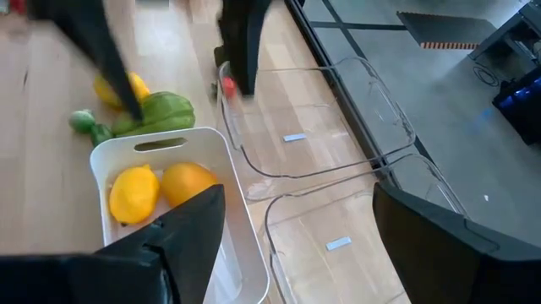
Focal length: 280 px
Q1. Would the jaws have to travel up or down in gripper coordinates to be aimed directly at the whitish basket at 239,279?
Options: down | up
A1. down

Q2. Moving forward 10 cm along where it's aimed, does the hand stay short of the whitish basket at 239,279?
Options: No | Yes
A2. Yes

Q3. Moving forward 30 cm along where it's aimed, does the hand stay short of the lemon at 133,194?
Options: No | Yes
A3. No

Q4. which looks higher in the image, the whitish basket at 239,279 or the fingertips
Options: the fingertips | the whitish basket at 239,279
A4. the fingertips

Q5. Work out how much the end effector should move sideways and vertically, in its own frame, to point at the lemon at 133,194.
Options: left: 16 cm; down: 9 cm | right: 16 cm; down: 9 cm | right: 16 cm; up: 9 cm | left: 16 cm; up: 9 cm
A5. left: 16 cm; down: 9 cm

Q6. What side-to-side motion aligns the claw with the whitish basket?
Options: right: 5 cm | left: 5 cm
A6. left: 5 cm

